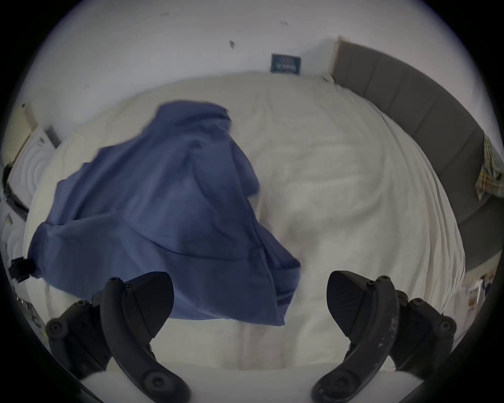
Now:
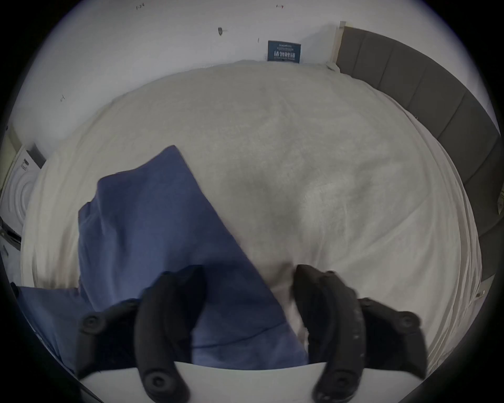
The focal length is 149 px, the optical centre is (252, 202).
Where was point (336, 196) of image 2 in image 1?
[281, 158]
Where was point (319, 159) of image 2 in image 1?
[277, 140]
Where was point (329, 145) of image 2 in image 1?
[287, 133]
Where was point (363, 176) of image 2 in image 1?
[307, 151]
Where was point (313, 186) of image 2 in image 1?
[268, 152]
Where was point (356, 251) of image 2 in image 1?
[289, 186]
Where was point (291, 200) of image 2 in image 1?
[253, 157]
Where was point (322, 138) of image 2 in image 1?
[284, 129]
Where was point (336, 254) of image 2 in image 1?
[274, 184]
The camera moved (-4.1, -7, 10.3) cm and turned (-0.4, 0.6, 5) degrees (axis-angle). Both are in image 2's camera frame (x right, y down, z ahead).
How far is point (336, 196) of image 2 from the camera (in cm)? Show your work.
Match in image 1: (281, 158)
Lens distortion: too large to triangulate
Depth by eye ≈ 12.6 cm
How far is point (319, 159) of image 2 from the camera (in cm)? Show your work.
Match in image 1: (277, 140)
Lens distortion: too large to triangulate
Depth by eye ≈ 14.6 cm
